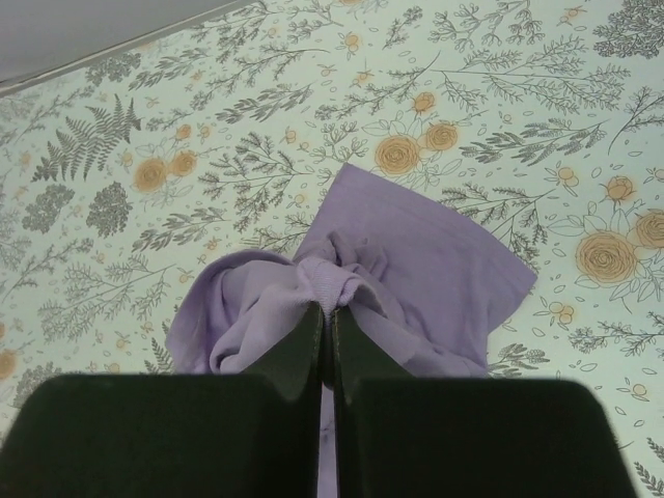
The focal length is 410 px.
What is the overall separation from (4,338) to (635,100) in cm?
63.7

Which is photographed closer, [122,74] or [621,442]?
[621,442]

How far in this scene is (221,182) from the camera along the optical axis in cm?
40.5

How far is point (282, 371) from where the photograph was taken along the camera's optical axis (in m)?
0.081

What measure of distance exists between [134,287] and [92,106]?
9.64 inches

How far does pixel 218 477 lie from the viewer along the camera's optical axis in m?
0.029

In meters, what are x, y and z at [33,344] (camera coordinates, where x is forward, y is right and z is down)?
(0.418, -0.310, 0.095)

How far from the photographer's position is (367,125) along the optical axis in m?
0.378

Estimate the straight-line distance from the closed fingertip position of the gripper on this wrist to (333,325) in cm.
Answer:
3.3

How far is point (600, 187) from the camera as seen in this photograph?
1.016 feet

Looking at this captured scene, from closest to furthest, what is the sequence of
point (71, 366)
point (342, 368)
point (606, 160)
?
point (342, 368)
point (606, 160)
point (71, 366)

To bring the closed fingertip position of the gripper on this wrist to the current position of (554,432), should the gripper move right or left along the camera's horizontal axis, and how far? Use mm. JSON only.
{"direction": "right", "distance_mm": 18}

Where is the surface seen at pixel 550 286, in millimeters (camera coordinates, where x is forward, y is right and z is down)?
(302, 162, 25)

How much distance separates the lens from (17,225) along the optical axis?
1.537 feet

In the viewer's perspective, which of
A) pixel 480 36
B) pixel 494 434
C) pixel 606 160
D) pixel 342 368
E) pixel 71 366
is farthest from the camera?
pixel 71 366

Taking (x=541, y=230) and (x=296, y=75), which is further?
(x=296, y=75)

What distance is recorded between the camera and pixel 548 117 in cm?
33.4

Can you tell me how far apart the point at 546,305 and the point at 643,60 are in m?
0.216

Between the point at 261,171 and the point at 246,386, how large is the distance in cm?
37.7

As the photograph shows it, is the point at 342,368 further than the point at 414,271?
No

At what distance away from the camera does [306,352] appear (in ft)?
0.304

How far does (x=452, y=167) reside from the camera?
13.59 inches

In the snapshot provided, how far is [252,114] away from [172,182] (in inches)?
4.27

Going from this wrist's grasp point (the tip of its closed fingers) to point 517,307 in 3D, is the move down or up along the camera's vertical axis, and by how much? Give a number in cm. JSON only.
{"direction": "down", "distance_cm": 2.1}

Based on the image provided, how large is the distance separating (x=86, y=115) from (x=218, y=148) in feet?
0.654

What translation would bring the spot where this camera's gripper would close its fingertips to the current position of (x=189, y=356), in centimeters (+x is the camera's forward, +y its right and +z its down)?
(17.3, -11.2, 6.2)

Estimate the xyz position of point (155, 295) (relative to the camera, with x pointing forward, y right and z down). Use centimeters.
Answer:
(39.3, -17.2, 4.0)
